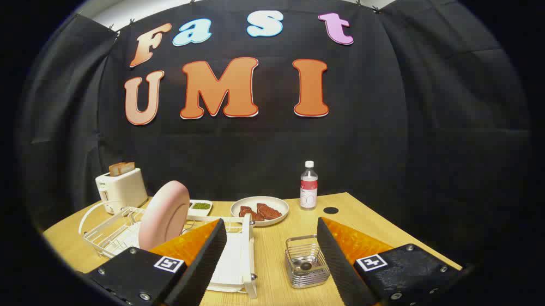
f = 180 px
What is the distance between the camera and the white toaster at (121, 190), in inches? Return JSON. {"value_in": 16.7}
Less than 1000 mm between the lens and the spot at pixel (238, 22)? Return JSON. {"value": true}
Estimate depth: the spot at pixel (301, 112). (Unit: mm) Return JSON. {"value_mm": 699}
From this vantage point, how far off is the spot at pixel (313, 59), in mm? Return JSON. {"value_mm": 666}
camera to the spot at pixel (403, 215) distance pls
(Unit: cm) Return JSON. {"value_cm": 70.0}
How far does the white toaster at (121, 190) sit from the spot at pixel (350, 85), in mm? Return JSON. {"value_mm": 1014}
